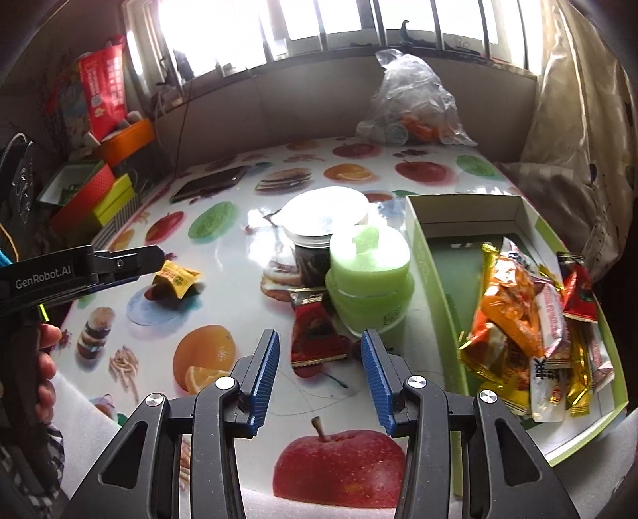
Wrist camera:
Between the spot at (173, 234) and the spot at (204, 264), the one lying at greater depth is the spot at (173, 234).
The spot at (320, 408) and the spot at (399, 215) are 8 in apart.
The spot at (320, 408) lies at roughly 6 in from the camera.
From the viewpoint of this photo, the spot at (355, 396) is 6 in away.
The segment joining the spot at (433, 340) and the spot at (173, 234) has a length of 15 in.
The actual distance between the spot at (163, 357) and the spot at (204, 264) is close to 5 in.
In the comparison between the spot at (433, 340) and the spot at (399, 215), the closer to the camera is the spot at (433, 340).
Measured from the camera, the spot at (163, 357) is 7 in away.
